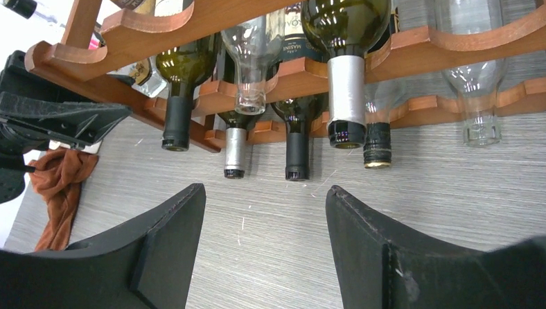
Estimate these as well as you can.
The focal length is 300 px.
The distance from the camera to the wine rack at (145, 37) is 9 inches.
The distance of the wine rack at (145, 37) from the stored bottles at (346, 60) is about 6 inches.
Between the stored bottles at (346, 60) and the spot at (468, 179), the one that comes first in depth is the stored bottles at (346, 60).
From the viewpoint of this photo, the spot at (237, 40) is 10 inches away.
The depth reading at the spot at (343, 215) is 4 inches.
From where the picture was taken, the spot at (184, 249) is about 5 inches away.
